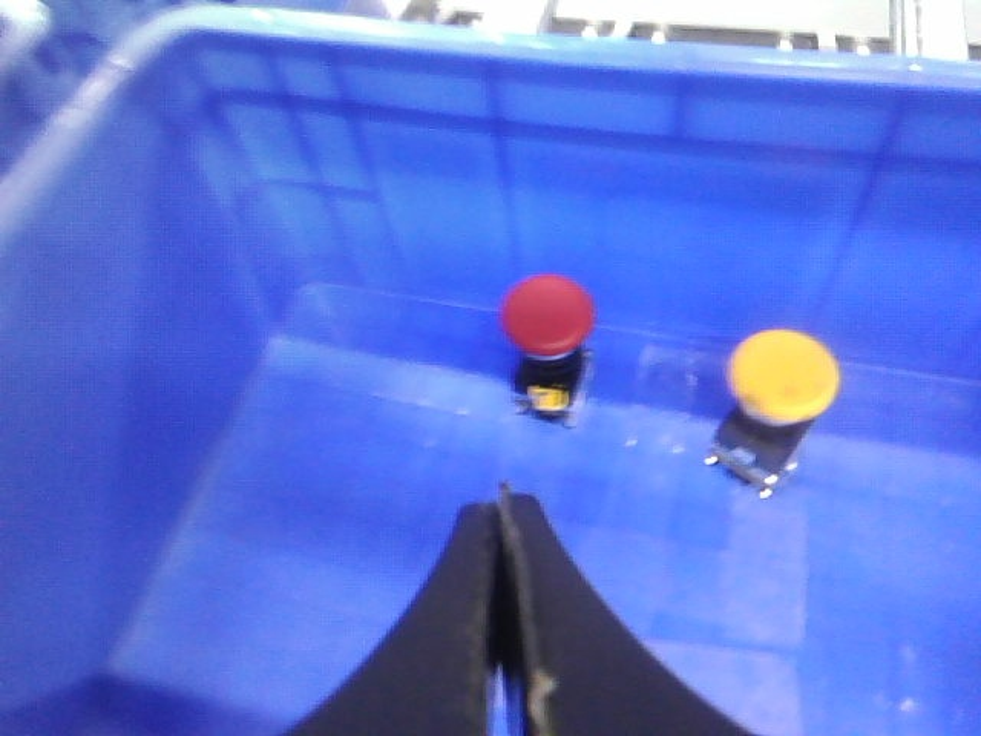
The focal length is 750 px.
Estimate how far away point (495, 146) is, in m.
0.294
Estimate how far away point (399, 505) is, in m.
0.333
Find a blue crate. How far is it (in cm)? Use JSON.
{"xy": [270, 229], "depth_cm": 36.8}
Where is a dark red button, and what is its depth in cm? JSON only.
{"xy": [546, 313], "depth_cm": 29.7}
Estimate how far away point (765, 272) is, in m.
0.310
